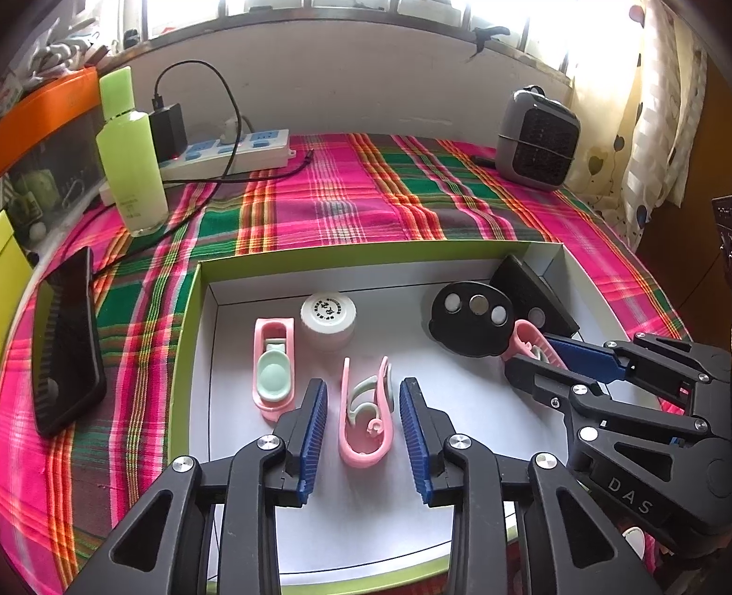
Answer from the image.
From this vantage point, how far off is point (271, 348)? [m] That's 0.120 meters.
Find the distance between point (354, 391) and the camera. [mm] About 115 millimeters from the camera.
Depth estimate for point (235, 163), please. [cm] Maybe 26.6 centimeters.
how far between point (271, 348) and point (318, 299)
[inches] I'd say 1.4 inches.
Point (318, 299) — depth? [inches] Its depth is about 5.5 inches.
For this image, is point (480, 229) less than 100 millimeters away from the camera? No
